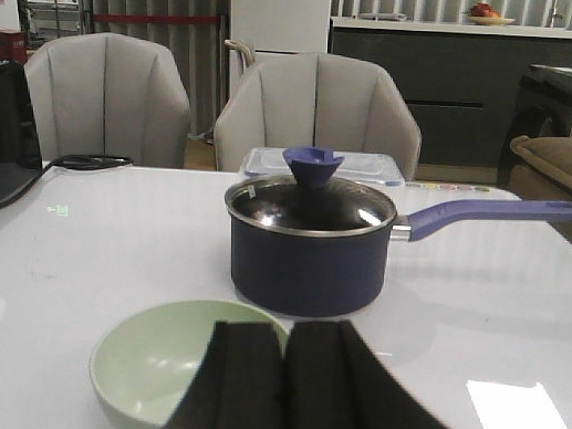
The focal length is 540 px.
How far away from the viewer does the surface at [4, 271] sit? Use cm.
about 56.6 centimetres
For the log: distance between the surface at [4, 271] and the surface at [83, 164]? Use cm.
about 37.8 centimetres
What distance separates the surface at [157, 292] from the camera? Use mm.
about 547 millimetres
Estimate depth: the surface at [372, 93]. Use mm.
about 1351 millimetres
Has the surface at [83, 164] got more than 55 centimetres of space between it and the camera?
yes
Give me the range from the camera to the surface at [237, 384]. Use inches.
about 3.7 inches
